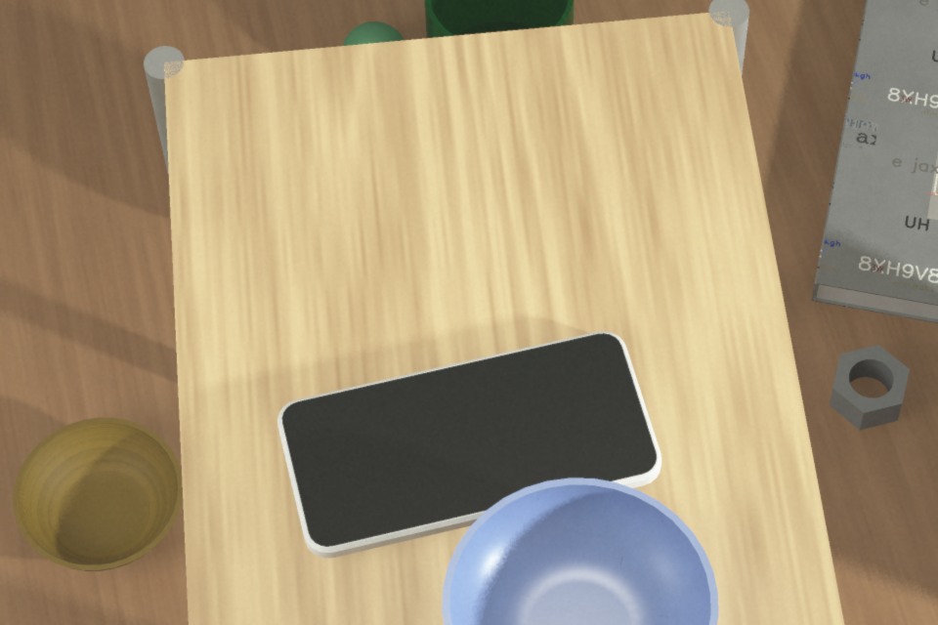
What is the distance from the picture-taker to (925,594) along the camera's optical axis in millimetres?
1337

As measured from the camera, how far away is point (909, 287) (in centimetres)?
141.1

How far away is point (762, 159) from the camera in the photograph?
4.856 feet

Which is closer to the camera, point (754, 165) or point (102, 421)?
point (754, 165)

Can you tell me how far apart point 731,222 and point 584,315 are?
3.14 inches

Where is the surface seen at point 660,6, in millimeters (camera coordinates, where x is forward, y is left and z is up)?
(1539, -118, 188)

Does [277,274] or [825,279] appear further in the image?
[825,279]

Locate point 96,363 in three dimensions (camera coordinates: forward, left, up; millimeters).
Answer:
(1420, 211, -29)

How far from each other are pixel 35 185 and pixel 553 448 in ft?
1.817

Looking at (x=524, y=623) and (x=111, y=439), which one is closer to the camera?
(x=524, y=623)

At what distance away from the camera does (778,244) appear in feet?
4.757

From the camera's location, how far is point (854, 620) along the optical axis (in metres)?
1.330

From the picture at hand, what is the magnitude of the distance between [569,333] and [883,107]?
1.548 feet

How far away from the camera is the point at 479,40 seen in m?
1.146

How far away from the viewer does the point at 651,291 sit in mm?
1076

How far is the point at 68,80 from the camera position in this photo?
59.86 inches

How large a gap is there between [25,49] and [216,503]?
582mm
